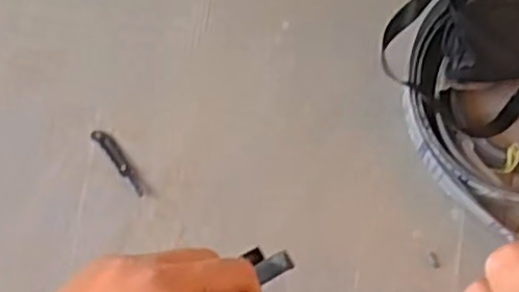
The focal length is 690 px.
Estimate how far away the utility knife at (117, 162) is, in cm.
147.6
